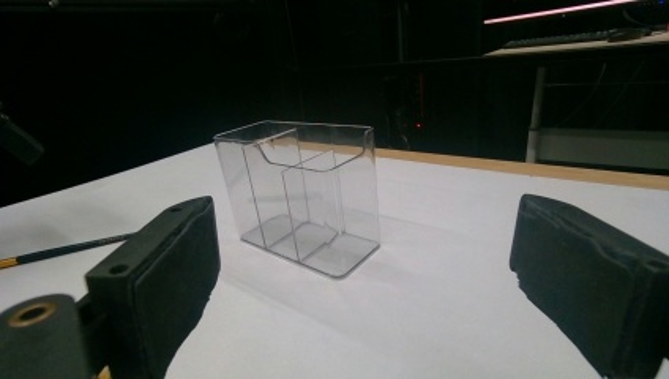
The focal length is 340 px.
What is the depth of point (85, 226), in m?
0.399
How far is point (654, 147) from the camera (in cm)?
134.8
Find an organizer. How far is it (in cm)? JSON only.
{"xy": [281, 176], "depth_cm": 24.7}
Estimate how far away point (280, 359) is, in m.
0.196
